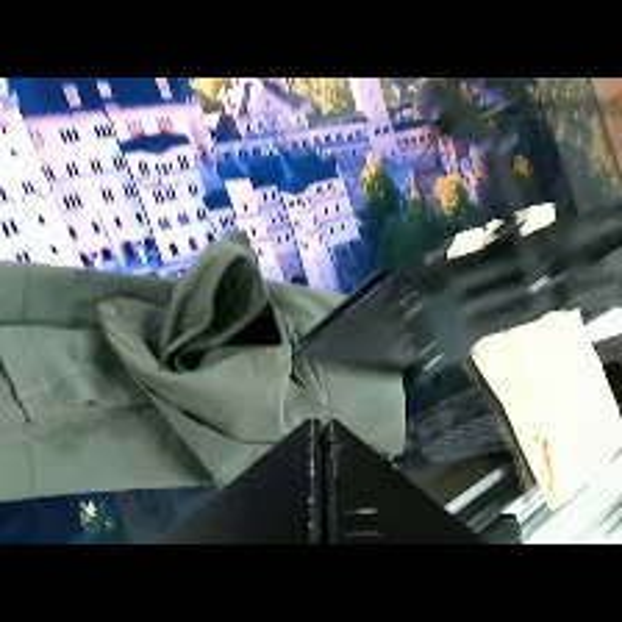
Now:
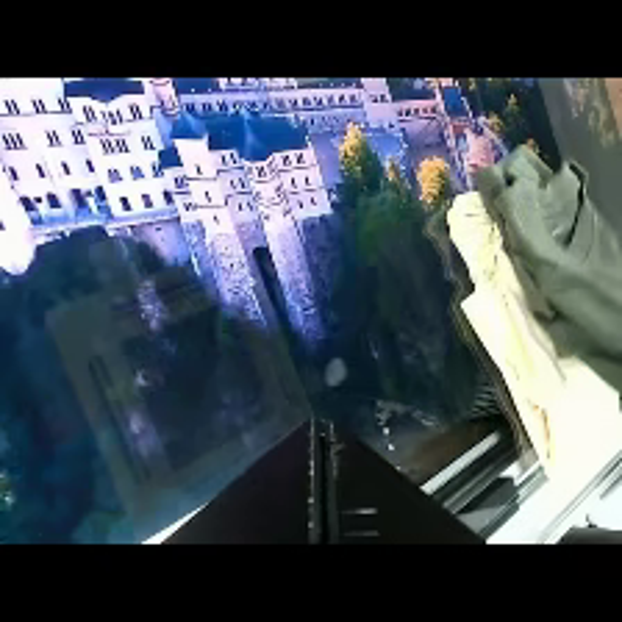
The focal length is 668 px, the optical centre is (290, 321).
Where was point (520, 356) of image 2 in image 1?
[524, 394]
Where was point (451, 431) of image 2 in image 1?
[454, 467]
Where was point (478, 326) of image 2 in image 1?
[482, 364]
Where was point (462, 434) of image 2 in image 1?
[466, 471]
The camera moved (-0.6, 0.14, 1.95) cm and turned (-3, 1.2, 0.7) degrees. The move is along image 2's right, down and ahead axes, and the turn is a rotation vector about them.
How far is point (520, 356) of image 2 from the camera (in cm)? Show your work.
In image 1: (524, 394)
Lens distortion: small
Without the rotation = (524, 394) rotated by (3, -1.2, -0.7) degrees = (508, 356)
Disparity in x = 508 - 520 = -12 px
Pixels from centre = 508 - 290 = 218 px
Depth = (focal length · move right - pixels from centre · move ahead) / disparity = (668 · (-0.6) - 218 · 1.95) / (-12) = (-400.8 - 425.1) / (-12) = -825.9 / (-12) = 68.8 cm
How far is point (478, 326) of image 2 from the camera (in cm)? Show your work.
In image 1: (482, 364)
Lens distortion: small
Without the rotation = (482, 364) rotated by (3, -1.2, -0.7) degrees = (467, 327)
Disparity in x = 467 - 478 = -11 px
Pixels from centre = 467 - 290 = 177 px
Depth = (focal length · move right - pixels from centre · move ahead) / disparity = (668 · (-0.6) - 177 · 1.95) / (-11) = (-400.8 - 345.15) / (-11) = -745.95 / (-11) = 67.8 cm
